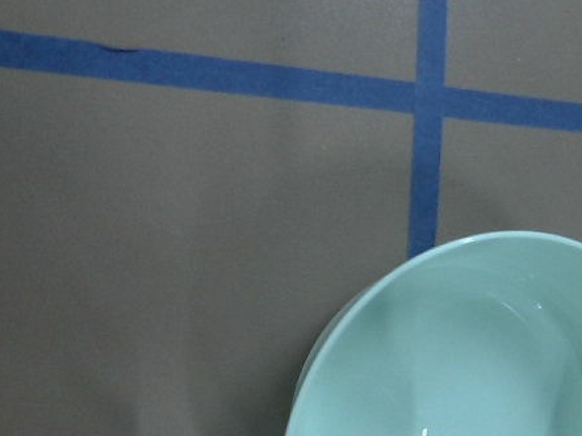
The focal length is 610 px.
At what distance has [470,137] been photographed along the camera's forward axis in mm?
195

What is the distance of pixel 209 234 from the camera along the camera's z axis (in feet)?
0.593

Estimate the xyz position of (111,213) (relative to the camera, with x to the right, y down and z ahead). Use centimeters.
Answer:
(-5.0, -0.1, 17.6)

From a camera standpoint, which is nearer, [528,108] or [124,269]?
[124,269]

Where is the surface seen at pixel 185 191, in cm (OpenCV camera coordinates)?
(-3.0, -0.8, 18.0)

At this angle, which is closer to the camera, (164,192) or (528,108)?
(164,192)

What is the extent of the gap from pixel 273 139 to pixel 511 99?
81 mm

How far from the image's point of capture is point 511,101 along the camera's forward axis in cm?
19.8

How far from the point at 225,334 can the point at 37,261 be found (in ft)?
0.181

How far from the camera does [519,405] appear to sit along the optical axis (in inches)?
7.57

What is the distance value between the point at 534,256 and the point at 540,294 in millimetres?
27

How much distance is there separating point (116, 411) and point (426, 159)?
0.391 ft

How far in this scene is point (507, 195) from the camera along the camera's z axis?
0.198 meters

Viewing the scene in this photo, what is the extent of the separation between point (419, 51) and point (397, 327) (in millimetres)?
87

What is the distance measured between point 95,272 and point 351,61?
0.098 meters

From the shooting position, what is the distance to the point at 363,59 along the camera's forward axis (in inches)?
7.46

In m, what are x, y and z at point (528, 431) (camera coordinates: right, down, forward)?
(0.078, 0.070, 0.193)

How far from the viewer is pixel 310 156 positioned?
0.611ft

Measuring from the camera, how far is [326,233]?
18.7 cm

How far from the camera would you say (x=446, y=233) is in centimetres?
19.3
